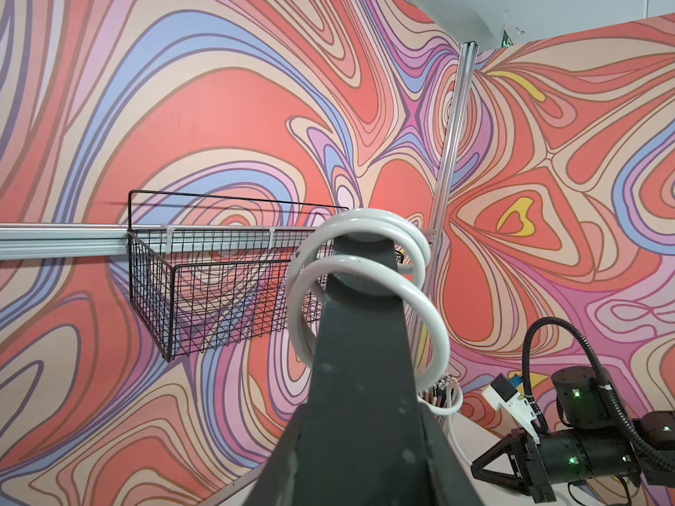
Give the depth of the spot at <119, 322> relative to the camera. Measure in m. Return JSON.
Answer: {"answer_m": 0.431}
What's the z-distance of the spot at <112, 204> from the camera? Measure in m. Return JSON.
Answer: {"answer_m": 0.397}
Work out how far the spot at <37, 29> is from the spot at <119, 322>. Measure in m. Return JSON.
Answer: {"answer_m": 0.318}
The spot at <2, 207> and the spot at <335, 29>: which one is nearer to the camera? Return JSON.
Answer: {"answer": "spot at <2, 207>"}
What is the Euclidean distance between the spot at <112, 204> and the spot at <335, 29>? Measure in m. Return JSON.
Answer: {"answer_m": 0.470}
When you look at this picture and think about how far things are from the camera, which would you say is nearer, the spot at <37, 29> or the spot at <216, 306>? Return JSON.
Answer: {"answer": "spot at <37, 29>"}
